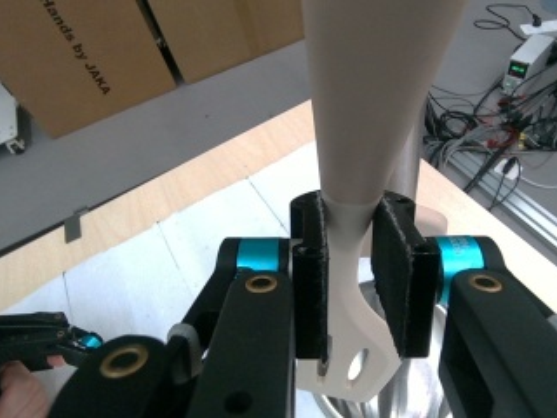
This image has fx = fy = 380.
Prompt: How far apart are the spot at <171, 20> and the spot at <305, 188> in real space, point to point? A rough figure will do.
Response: 5 ft

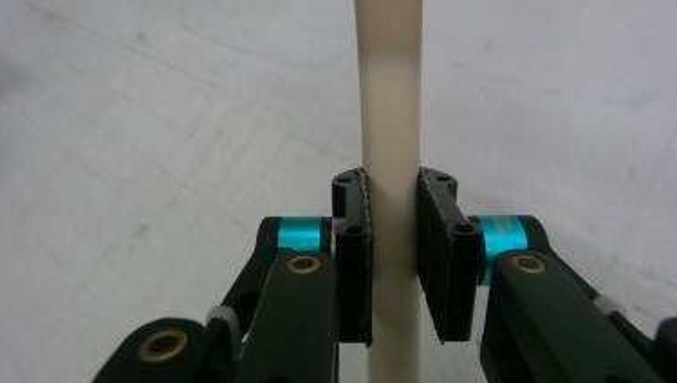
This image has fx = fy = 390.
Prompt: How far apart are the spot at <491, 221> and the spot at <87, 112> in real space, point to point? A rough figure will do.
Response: 1 ft

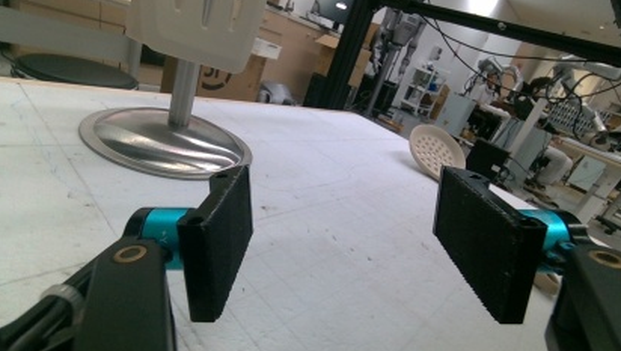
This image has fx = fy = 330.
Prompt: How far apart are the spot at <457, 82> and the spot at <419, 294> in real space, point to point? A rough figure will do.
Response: 17 ft

